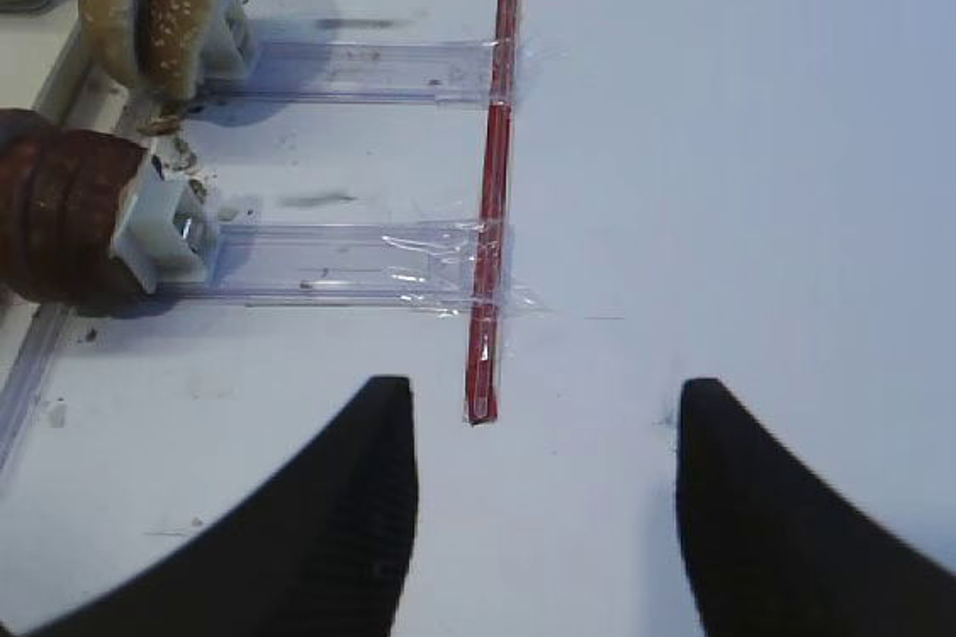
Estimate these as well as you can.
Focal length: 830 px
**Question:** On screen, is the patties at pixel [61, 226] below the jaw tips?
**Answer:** no

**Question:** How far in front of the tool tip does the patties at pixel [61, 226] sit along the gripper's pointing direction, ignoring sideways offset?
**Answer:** 163 millimetres

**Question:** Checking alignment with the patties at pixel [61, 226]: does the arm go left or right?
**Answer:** left

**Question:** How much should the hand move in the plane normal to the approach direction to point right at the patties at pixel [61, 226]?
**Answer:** 163 millimetres left; 34 millimetres down

